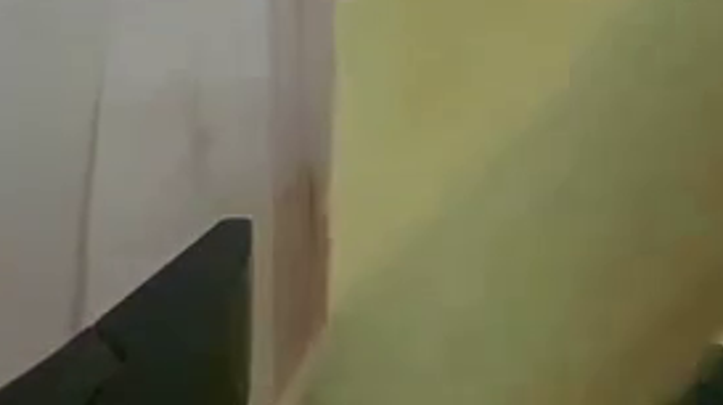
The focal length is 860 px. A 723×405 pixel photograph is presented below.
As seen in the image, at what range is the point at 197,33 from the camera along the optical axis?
0.22 meters

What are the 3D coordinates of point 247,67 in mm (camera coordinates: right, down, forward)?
(-30, -36, 223)

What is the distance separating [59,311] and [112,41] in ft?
0.23

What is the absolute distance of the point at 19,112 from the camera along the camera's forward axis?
0.647ft

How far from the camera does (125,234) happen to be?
0.647 ft

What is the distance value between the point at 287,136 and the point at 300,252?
3.1 centimetres

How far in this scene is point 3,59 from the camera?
0.20 meters

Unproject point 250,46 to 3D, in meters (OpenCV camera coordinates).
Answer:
(-0.030, -0.042, 0.225)

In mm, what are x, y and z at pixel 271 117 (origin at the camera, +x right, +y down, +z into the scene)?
(-24, -22, 220)

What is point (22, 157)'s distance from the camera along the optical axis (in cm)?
19.4

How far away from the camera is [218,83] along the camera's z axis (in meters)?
0.22

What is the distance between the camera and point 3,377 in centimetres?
17.8

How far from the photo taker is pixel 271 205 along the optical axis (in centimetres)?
21.3

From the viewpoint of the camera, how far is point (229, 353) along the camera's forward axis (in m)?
0.08

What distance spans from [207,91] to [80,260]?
54 mm

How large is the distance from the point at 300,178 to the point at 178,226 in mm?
34
